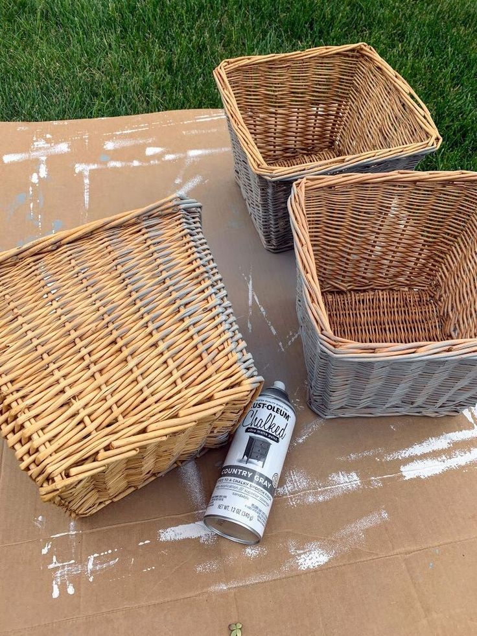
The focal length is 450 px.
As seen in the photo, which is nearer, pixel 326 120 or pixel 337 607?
pixel 337 607

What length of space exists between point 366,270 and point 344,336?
170mm

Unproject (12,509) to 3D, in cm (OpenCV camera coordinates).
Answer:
(-38, 32, 75)

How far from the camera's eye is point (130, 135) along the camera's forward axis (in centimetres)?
131

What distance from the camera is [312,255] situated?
687mm

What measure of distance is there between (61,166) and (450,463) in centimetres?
117

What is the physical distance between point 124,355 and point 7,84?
4.28ft

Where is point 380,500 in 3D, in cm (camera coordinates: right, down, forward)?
(24, 31, 78)

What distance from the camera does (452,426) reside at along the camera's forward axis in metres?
0.85

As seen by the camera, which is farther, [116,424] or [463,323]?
[463,323]

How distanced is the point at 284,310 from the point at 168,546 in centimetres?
52

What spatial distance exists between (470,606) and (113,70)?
1677 mm

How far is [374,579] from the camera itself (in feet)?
2.34

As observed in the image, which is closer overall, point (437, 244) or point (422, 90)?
point (437, 244)

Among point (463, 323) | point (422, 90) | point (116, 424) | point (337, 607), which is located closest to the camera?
point (116, 424)

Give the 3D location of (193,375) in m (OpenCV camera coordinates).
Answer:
(-0.06, 0.08, 0.60)

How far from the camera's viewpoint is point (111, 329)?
2.02ft

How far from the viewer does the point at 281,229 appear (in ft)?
3.37

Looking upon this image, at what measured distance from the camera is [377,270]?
98 cm

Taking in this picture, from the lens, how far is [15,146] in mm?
1271

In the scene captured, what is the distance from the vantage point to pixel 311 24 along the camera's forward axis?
1668mm

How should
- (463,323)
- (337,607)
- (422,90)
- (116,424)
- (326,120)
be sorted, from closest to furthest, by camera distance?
1. (116,424)
2. (337,607)
3. (463,323)
4. (326,120)
5. (422,90)

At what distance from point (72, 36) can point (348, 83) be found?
3.44 feet
